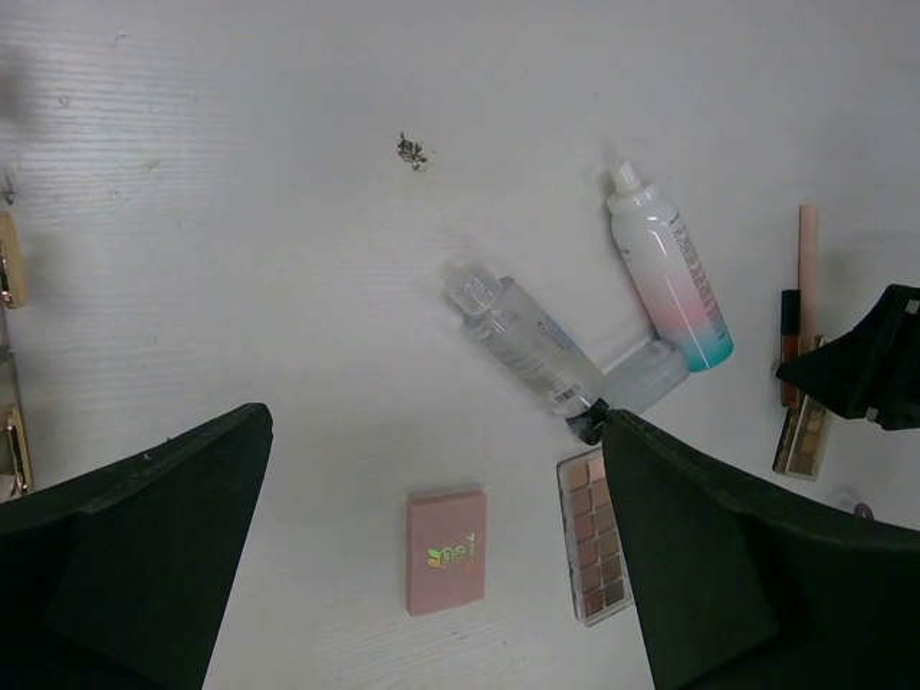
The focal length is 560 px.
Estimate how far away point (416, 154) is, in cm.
32.2
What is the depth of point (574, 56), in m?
0.359
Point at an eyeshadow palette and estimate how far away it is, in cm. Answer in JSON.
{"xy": [601, 592], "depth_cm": 42.1}
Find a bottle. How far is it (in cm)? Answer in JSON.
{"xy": [647, 223], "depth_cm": 35.5}
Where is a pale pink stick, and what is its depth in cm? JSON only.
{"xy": [807, 212], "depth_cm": 46.7}
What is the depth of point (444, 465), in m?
0.355
